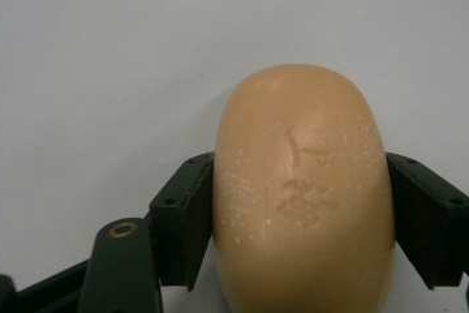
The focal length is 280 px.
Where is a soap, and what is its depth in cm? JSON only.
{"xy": [304, 228], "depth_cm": 7.0}
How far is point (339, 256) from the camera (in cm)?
7.0
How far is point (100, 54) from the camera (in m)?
0.14
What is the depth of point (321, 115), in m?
0.08
